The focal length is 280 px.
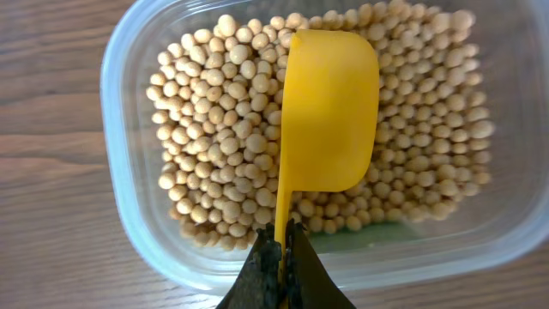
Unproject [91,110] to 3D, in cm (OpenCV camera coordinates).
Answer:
(-11.6, -2.7, 17.7)

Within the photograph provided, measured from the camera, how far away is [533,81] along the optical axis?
0.319 ft

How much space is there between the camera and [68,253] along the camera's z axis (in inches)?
7.09

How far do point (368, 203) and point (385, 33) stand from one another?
7.3cm

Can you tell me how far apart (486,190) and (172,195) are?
0.416ft

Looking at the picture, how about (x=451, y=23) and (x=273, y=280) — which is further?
(x=451, y=23)

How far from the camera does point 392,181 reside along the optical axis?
12.2 centimetres

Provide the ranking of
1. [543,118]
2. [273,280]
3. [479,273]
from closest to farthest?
[273,280] → [543,118] → [479,273]

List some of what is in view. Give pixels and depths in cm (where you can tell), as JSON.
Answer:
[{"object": "clear plastic tub", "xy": [129, 197]}, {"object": "yellow measuring spoon", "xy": [330, 112], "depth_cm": 9.7}, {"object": "beans", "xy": [214, 147], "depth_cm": 11.4}]

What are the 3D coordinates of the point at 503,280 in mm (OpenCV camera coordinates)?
(136, 75, 162)

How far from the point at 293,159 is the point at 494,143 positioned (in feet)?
0.28

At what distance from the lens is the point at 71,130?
0.18 meters

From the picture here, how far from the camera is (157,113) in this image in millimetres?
115

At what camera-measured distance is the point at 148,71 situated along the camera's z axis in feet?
0.36

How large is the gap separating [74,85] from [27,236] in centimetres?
10.4

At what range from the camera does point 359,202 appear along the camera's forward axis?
11.8cm

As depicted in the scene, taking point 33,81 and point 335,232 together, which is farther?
point 33,81

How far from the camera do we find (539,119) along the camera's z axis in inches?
3.80
